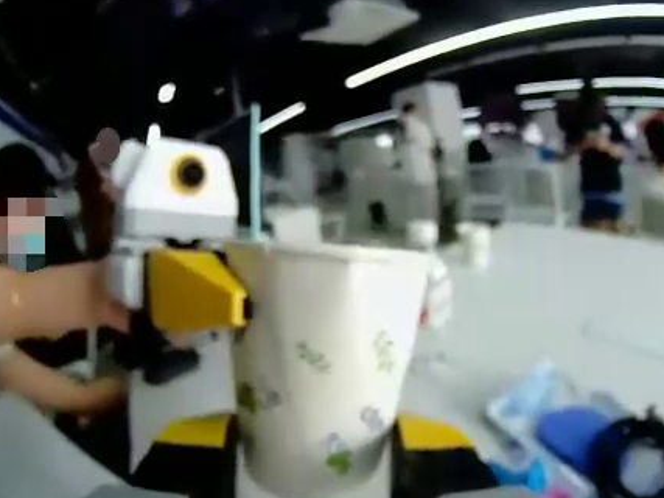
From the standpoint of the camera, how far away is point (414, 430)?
90 millimetres

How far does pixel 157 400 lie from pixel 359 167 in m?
4.740

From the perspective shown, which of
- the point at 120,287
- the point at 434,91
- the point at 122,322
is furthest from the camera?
the point at 434,91

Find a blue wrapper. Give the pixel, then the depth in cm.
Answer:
(527, 413), 25.3 cm

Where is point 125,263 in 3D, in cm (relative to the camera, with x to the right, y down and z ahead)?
(-8.2, 0.5, 11.4)

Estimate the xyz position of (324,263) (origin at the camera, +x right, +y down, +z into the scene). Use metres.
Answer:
(-0.002, 0.003, 0.072)

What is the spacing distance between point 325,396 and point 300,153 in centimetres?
528.0

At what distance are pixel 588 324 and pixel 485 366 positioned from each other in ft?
0.651

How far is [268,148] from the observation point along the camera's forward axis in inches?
203.83

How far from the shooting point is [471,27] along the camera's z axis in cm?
282.0

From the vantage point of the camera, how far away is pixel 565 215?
1729 millimetres

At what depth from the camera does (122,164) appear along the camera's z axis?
177 millimetres

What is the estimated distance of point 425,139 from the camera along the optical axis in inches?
130.08

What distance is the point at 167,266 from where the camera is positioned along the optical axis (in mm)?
94

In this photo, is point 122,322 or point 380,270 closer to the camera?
point 380,270

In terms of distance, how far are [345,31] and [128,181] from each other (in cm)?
341.6

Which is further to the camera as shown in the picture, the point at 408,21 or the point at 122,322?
the point at 408,21

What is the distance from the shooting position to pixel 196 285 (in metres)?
0.086

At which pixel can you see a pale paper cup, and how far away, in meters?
(325, 366), 0.075 meters
